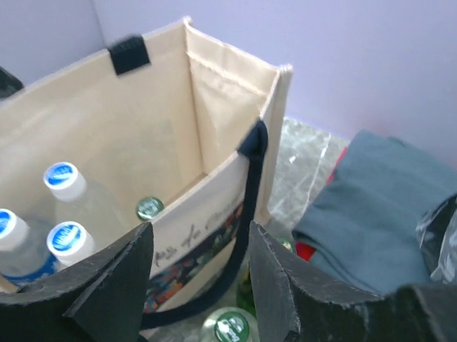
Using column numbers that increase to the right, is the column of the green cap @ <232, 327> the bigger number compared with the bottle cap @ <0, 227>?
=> yes
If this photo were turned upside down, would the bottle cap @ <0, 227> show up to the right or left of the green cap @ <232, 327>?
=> right
